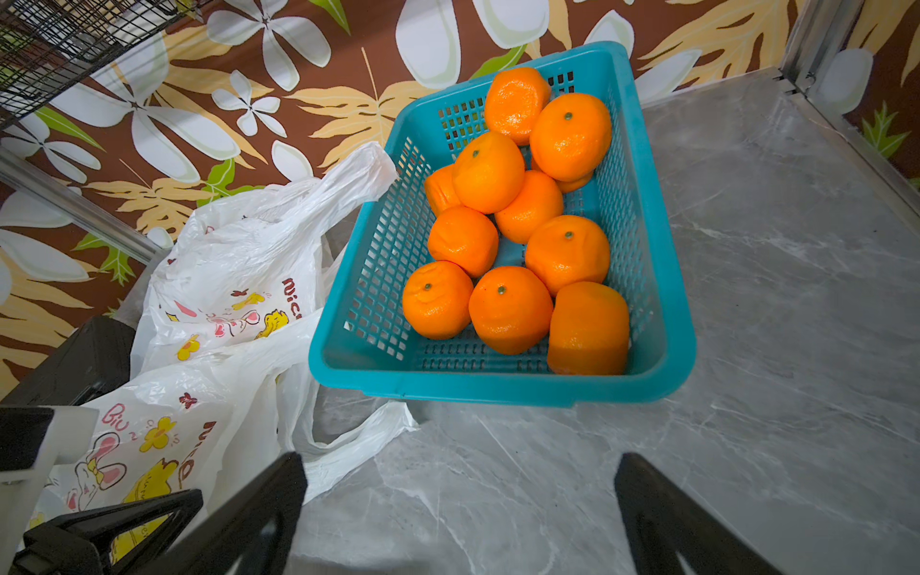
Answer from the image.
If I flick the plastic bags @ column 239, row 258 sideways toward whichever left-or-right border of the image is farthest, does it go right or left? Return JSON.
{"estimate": "right"}
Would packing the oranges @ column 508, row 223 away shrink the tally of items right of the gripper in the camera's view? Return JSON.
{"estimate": "yes"}
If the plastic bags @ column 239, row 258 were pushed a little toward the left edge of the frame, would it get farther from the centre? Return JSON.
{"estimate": "yes"}
